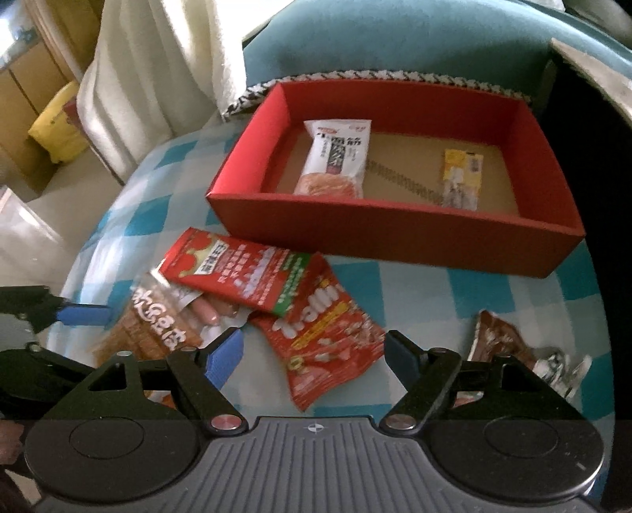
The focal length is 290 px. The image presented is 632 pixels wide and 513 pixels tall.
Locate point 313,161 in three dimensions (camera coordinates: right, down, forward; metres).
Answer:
(-0.003, -0.096, 0.257)

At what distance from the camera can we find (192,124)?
1.260ft

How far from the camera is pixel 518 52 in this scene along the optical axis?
0.671ft

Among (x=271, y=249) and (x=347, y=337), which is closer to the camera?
(x=347, y=337)

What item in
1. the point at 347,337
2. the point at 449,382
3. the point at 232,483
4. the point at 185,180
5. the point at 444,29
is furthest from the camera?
the point at 185,180

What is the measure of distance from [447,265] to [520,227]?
0.074 m

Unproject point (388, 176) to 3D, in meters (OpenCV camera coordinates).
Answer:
(0.072, -0.090, 0.279)

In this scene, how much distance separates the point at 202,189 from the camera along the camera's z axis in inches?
12.19

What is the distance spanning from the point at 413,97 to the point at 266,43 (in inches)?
6.88

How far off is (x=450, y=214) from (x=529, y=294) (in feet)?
0.380

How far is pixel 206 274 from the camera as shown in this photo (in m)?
0.221

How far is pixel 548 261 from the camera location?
181 mm

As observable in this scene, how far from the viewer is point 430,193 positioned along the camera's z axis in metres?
0.262

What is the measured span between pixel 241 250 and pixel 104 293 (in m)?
0.179

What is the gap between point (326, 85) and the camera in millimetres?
281

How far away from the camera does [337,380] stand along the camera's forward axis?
0.590 feet

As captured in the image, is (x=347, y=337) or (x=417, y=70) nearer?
(x=347, y=337)

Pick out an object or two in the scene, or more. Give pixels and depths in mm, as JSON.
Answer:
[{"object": "long red packet", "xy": [237, 272], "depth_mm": 222}, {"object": "white packet", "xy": [336, 158], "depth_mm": 263}, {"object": "teal cushion", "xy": [395, 40], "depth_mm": 233}, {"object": "small yellow packet", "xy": [462, 178], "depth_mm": 257}, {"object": "red popcorn packet", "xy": [328, 336], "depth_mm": 195}, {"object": "sausage pack", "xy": [205, 308], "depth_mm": 220}]
